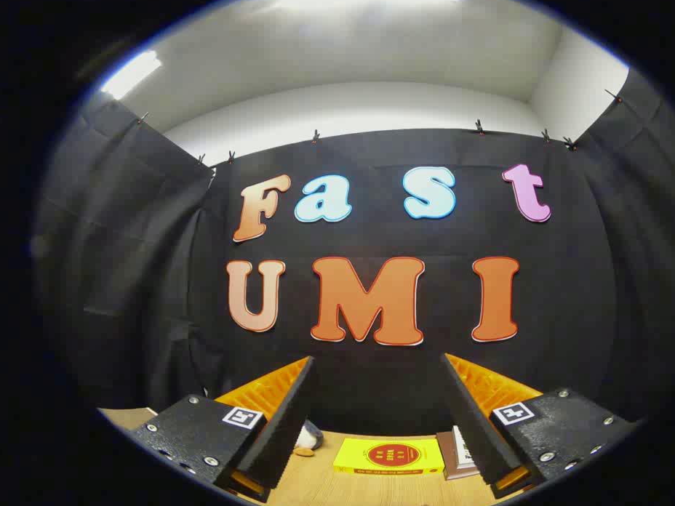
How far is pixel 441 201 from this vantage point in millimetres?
739

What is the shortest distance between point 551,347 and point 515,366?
0.151m

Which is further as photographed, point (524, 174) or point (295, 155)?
point (295, 155)

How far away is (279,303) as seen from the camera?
0.855m

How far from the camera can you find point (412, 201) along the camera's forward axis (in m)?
0.775

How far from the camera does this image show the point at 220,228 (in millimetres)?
1105

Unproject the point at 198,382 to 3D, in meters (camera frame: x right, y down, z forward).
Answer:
(-0.747, 0.718, 0.880)

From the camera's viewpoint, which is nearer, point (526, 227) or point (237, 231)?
point (526, 227)

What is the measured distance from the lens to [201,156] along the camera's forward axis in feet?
4.461

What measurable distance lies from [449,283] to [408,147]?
63.1 centimetres

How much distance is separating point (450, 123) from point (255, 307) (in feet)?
4.518

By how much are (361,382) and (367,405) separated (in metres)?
0.104

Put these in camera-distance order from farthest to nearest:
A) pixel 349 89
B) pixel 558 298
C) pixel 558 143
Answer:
pixel 349 89 > pixel 558 143 > pixel 558 298

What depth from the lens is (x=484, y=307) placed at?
0.599 m

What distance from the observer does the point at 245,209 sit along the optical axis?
1.058m

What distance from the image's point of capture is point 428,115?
3.393 ft

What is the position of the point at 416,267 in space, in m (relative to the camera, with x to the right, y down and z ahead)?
(0.241, 0.052, 0.704)
